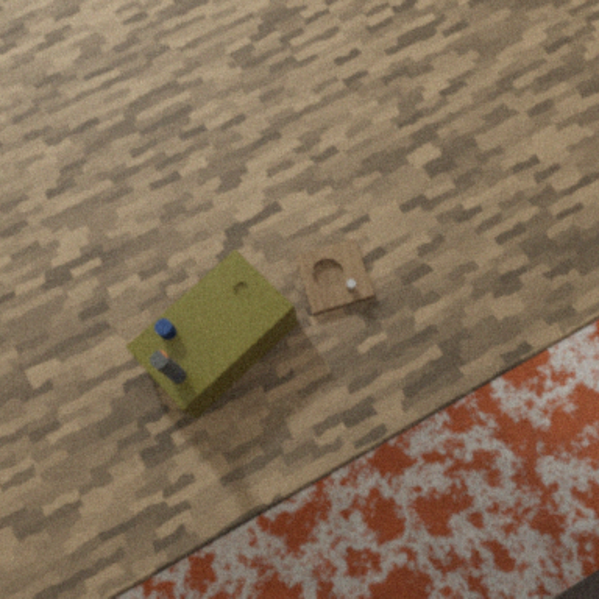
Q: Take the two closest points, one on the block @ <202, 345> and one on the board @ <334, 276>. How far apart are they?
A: Roughly 15 millimetres.
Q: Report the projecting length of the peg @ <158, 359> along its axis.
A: Roughly 62 millimetres.
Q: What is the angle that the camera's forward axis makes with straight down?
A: Roughly 19 deg.
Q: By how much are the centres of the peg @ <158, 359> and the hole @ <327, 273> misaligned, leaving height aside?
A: Roughly 167 millimetres.
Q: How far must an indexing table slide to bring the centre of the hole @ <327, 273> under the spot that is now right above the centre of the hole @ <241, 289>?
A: Roughly 82 millimetres.
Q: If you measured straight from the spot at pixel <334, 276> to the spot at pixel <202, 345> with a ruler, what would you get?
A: Roughly 150 millimetres.
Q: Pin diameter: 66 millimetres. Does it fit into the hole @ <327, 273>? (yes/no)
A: No.
